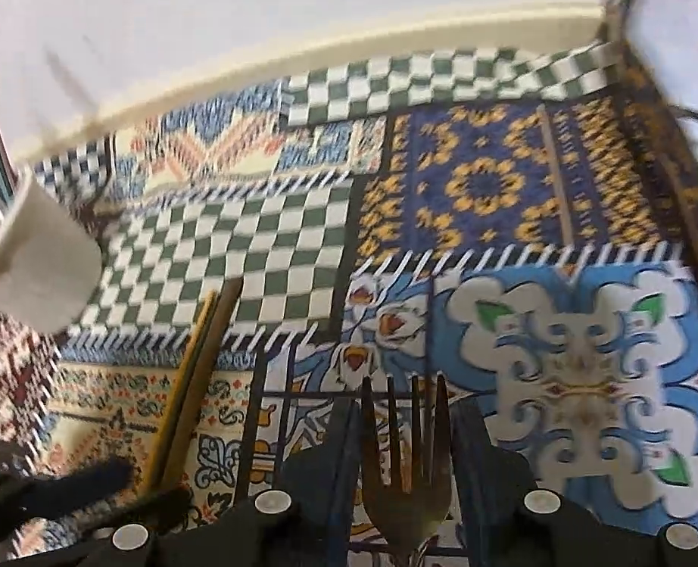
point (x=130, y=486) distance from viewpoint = 8.4 in.
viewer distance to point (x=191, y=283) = 10.8 in.
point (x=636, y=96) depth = 7.8 in.
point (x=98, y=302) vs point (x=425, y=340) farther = Point (x=98, y=302).
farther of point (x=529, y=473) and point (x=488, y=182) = Point (x=488, y=182).
